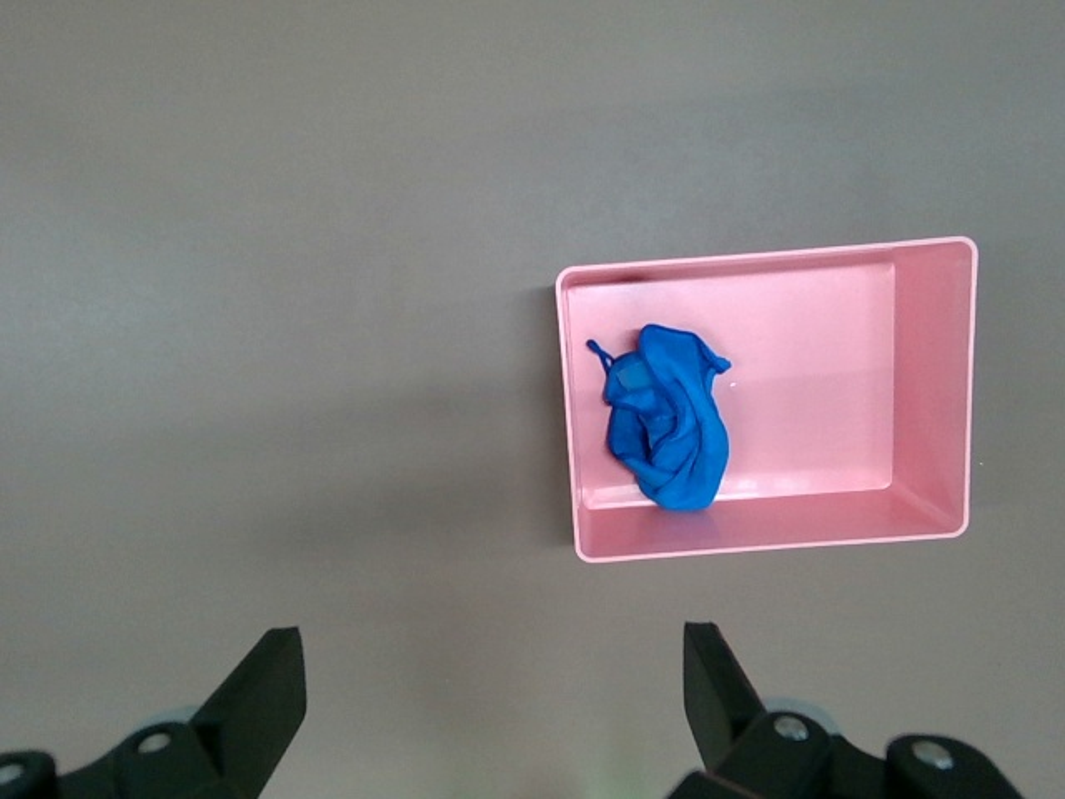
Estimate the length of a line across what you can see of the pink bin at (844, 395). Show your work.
Real size ≈ 33.5 cm
Opposite edges: (567, 416), (970, 386)
Size in the image = √((970 - 567)² + (416 - 386)²) = 404 px
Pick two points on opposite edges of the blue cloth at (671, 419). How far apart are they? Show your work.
Real size ≈ 17.5 cm
Opposite edges: (653, 326), (690, 510)
Size in the image = √((690 - 653)² + (510 - 326)²) = 188 px
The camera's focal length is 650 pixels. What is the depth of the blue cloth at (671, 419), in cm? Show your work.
Distance = focal length · real size / size in the image = 650 · 17.5 / 188 = 60.5 cm
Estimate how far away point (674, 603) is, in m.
0.65
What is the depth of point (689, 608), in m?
0.65
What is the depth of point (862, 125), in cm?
56.6
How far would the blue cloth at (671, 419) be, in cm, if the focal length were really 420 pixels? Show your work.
Distance = focal length · real size / size in the image = 420 · 17.5 / 188 = 39.1 cm
